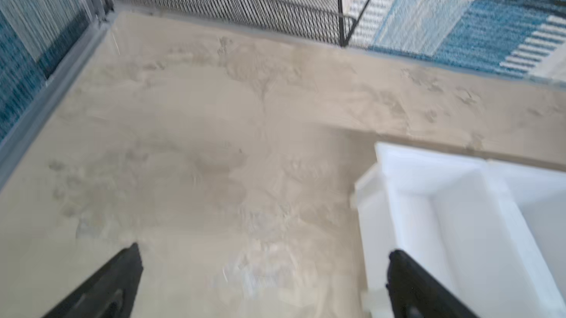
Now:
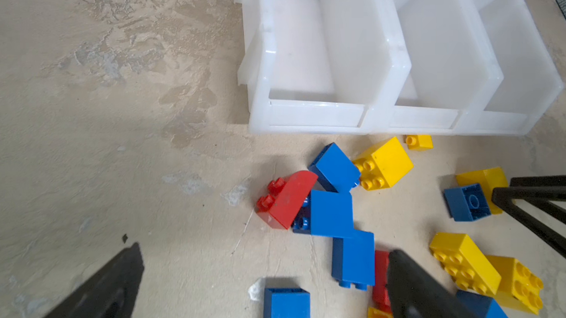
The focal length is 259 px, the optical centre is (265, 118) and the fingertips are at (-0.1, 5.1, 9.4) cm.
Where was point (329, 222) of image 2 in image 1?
out of view
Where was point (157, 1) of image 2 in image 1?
[285, 209]
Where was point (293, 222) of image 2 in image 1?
out of view
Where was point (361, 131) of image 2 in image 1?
out of view
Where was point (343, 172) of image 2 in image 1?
out of view
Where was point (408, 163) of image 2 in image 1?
out of view
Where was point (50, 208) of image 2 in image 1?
out of view
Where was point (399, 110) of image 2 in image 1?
out of view
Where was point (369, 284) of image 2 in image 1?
out of view
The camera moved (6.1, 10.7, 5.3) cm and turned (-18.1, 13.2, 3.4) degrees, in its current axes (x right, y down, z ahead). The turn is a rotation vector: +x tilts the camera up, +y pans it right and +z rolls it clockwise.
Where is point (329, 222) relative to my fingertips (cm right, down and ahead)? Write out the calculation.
Match in image 1: out of view, so can't triangulate
Depth by eye ~ 20.3 cm
Right of the camera ~ 5.1 cm
Down from the camera ~ 7.7 cm
From the fingertips = (right, down, depth) - fingertips = (5.1, 7.7, 20.3) - (-0.1, 5.1, 9.4) = (5.2, 2.6, 10.9) cm
Would the fingertips close on that exact spot? no
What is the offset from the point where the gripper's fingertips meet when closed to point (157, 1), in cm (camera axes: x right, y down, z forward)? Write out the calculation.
Match in image 1: (285, 209)
Lens distortion: small, but non-square pixels can throw off triangulation
Depth by eye ~ 25.1 cm
Right of the camera ~ -10.5 cm
Down from the camera ~ -10.6 cm
From the fingertips = (right, down, depth) - fingertips = (-10.5, -10.6, 25.1) - (-0.1, 5.1, 9.4) = (-10.4, -15.7, 15.7) cm
Would the fingertips close on that exact spot? no
